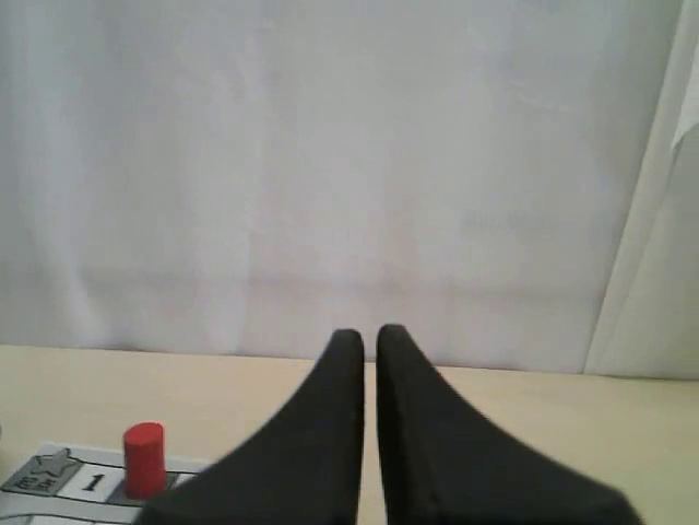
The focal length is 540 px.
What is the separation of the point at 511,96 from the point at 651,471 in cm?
42.7

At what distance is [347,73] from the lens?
63.6cm

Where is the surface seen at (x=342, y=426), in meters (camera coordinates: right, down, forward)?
(-0.001, 0.026, 0.075)

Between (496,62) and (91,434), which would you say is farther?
(496,62)

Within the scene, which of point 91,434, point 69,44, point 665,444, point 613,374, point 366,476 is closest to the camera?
point 366,476

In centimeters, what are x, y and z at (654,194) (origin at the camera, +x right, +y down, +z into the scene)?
(37.3, -5.7, 66.2)

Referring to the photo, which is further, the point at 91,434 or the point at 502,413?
the point at 502,413

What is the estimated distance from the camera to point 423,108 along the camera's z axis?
2.114 ft

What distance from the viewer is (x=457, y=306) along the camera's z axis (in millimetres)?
717

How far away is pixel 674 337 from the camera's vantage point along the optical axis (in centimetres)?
72.0

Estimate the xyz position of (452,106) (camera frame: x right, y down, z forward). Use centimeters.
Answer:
(12.4, -16.0, 64.3)

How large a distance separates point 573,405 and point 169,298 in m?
0.532

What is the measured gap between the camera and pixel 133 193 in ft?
2.243

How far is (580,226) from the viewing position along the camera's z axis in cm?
68.2

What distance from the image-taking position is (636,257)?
68.8 centimetres

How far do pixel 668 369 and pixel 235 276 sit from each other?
596mm

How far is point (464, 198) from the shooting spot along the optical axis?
67.4 cm

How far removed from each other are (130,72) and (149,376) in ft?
1.216

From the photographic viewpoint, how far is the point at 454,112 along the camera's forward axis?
2.116ft

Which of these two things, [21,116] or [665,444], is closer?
[665,444]

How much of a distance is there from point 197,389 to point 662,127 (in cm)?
63.2

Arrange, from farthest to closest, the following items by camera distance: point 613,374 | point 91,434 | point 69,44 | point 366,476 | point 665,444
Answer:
point 613,374
point 69,44
point 665,444
point 91,434
point 366,476

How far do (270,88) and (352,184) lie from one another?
151 millimetres
